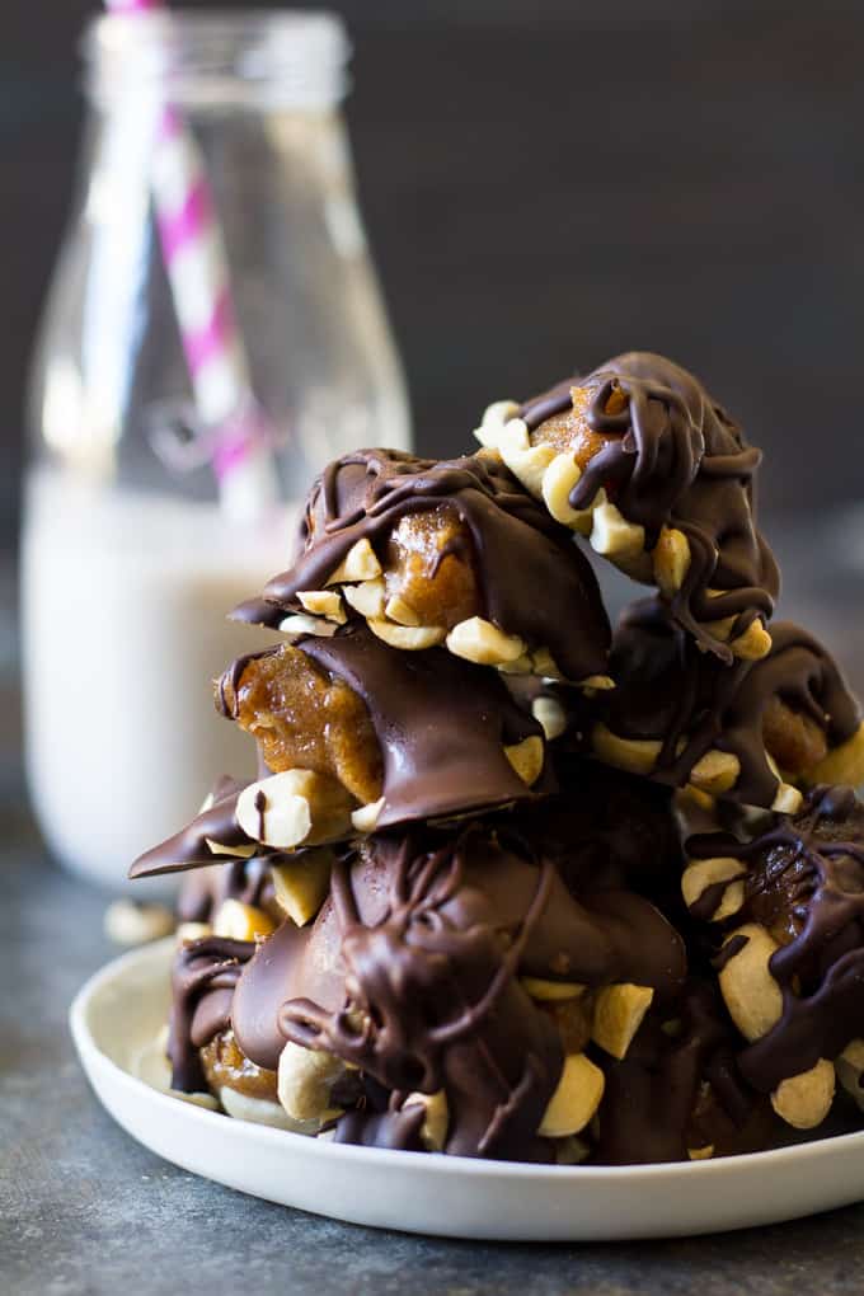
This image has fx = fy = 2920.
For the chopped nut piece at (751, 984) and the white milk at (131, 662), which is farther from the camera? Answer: The white milk is more distant.
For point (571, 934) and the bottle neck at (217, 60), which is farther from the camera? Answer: The bottle neck at (217, 60) is more distant.
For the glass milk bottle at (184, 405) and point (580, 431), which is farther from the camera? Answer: The glass milk bottle at (184, 405) is more distant.
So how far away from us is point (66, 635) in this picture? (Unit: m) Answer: That's 0.462 meters.
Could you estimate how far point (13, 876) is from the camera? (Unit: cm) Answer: The camera is 47.3 centimeters from point (13, 876).
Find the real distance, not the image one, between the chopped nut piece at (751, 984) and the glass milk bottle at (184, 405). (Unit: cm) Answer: The distance is about 16.8 centimeters.
